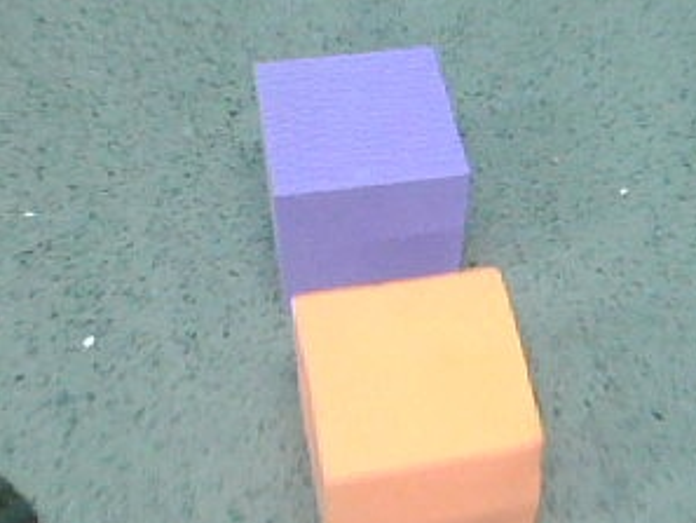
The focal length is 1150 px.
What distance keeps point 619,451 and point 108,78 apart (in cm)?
24.5

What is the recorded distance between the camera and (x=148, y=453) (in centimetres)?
35.3

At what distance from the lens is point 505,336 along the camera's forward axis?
11.92 inches

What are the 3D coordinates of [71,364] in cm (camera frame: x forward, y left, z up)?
(37.4, 8.7, -3.3)

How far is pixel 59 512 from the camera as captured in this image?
1.119 feet

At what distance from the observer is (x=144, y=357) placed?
0.38 m

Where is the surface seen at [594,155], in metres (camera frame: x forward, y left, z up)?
(0.431, -0.093, 0.040)

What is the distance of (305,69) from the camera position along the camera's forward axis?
14.69 inches

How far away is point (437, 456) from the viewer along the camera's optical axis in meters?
0.28

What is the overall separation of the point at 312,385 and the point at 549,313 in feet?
0.39

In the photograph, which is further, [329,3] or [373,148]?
[329,3]

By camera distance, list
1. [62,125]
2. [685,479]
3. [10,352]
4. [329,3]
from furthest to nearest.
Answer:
[329,3]
[62,125]
[10,352]
[685,479]

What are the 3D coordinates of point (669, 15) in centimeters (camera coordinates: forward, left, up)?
(48.4, -13.7, 10.5)

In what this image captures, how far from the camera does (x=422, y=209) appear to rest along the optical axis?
1.169ft

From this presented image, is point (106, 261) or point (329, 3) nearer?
point (106, 261)

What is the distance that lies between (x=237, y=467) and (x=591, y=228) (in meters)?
0.15

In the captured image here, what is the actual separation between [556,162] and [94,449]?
0.20m

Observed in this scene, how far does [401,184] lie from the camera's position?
0.34m

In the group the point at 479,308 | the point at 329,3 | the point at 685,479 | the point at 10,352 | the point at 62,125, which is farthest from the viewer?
the point at 329,3

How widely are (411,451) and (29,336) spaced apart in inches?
6.13

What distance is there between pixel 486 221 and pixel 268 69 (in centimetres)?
9.6

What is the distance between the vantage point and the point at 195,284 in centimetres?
39.4

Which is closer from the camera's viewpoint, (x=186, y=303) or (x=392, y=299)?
(x=392, y=299)
